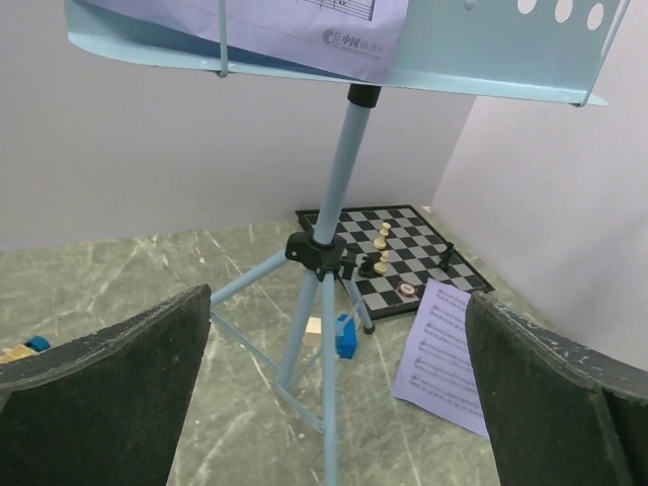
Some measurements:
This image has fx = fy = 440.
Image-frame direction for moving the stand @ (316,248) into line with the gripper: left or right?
Right.
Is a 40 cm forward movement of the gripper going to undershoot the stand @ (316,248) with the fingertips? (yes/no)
No.
